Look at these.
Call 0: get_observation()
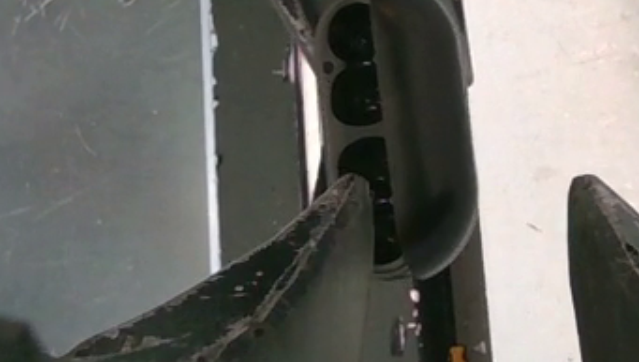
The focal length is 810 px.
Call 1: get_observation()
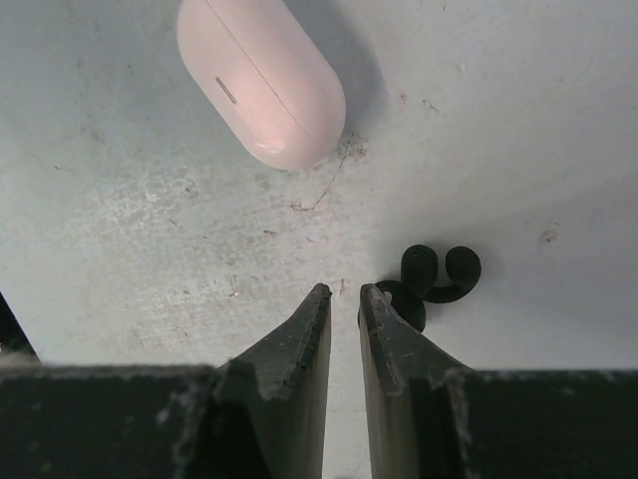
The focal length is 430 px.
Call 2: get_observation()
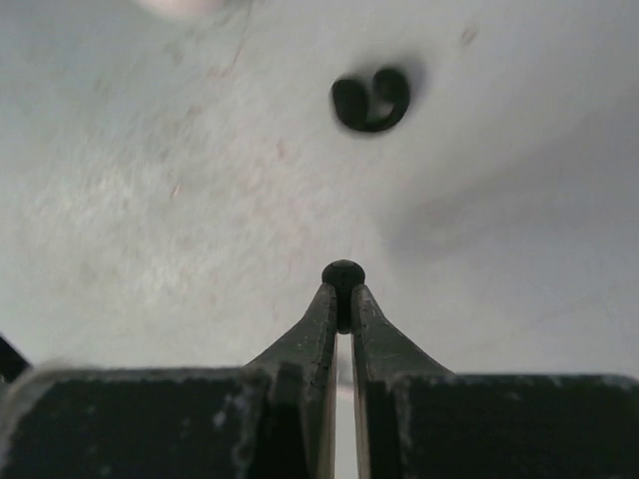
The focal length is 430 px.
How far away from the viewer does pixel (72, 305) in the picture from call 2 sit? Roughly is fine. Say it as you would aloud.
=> Twenty-five centimetres.
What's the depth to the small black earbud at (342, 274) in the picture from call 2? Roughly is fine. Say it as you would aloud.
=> Fourteen centimetres.
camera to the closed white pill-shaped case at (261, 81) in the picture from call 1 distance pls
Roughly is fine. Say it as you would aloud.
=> Thirteen centimetres.
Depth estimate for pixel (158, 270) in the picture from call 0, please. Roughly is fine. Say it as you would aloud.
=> Forty-eight centimetres.
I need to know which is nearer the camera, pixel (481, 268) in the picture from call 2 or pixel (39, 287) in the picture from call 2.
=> Pixel (481, 268) in the picture from call 2.
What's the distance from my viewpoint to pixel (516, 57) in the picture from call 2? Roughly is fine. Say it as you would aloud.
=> Thirteen centimetres.
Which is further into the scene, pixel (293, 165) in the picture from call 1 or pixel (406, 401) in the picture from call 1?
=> Pixel (293, 165) in the picture from call 1.
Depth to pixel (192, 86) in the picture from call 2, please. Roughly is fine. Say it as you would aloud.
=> Seventeen centimetres.
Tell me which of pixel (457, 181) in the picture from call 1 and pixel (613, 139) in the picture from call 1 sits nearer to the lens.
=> Pixel (613, 139) in the picture from call 1.
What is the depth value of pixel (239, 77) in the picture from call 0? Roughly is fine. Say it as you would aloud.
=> Forty-four centimetres.
